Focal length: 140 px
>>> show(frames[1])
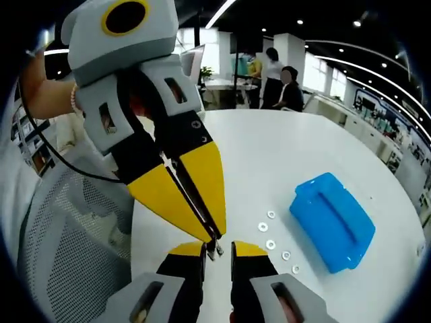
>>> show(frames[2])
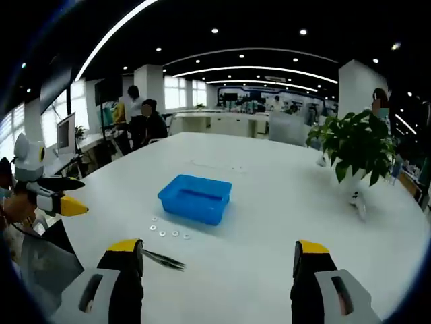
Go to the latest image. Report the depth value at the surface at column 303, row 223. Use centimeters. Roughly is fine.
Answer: about 28 cm
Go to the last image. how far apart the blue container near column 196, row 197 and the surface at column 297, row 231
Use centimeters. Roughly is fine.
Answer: about 27 cm
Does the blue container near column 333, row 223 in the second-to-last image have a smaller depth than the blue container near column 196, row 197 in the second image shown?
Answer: yes
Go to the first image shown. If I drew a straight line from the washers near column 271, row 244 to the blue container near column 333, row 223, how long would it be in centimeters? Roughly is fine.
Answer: about 14 cm
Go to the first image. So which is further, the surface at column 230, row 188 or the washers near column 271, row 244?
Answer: the surface at column 230, row 188
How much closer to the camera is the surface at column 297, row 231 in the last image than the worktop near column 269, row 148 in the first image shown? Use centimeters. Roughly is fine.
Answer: 12 cm
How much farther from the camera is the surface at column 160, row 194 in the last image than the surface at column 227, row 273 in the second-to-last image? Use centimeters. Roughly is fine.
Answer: 16 cm
